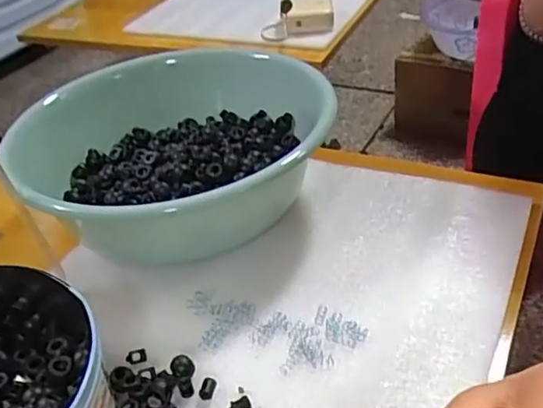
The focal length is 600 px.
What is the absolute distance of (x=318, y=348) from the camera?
418 millimetres

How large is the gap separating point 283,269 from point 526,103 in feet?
1.664

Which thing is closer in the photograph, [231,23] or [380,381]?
[380,381]

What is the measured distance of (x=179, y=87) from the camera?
625mm

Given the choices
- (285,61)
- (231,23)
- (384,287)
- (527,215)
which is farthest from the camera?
(231,23)

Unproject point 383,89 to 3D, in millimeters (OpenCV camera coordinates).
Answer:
(305, -314, 1657)

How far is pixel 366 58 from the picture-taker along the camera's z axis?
174.8cm

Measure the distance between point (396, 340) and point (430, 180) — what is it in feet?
0.641

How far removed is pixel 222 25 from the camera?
3.621 feet

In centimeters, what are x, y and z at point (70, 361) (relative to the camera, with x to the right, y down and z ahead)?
(-12.2, 9.6, 36.5)

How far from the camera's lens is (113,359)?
422mm

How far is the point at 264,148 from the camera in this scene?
56.2cm

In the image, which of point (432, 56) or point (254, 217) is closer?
point (254, 217)

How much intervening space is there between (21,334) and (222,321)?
5.67 inches

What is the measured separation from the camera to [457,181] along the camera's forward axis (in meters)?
0.559

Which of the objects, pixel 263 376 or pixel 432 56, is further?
pixel 432 56

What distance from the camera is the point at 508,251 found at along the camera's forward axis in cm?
48.5

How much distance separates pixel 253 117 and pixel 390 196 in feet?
0.565

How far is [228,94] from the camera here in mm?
624

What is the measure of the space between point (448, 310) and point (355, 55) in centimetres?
139.1

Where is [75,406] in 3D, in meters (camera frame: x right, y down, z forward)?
(-0.110, 0.114, 0.336)

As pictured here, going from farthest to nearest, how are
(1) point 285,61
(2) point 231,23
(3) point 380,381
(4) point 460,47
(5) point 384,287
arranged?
(4) point 460,47 > (2) point 231,23 > (1) point 285,61 > (5) point 384,287 > (3) point 380,381

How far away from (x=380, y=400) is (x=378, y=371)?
2.2cm
